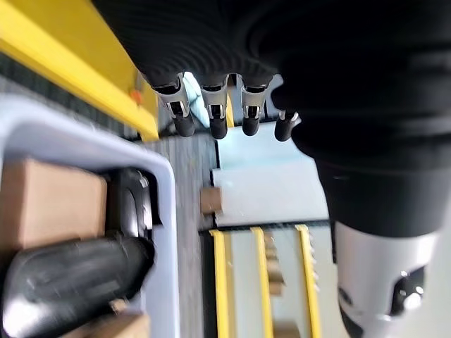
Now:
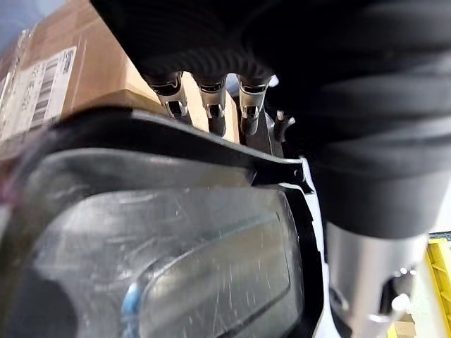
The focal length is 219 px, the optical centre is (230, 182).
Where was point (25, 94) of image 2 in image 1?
out of view
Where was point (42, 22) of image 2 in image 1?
out of view
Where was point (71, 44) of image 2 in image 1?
out of view
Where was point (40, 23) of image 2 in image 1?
out of view
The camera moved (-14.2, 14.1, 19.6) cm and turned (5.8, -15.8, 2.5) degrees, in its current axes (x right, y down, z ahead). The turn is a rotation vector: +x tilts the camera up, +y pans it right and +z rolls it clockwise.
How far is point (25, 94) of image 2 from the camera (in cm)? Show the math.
Match in image 1: out of view, so can't triangulate
Depth ~ 18.4 cm
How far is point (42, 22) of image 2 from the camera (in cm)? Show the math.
Match in image 1: out of view, so can't triangulate
Depth ~ 20.8 cm
